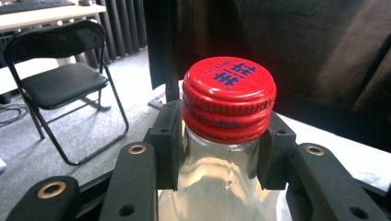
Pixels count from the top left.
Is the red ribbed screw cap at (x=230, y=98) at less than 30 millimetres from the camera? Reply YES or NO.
NO
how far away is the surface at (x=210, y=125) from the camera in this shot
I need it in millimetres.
73 millimetres from the camera.
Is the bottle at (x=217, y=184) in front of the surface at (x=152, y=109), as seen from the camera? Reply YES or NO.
YES
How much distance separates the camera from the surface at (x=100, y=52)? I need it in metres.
Looks like 1.105 metres.
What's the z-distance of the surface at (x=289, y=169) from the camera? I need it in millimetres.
77 millimetres.
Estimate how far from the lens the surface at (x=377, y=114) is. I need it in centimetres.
Depth: 106.6 centimetres.
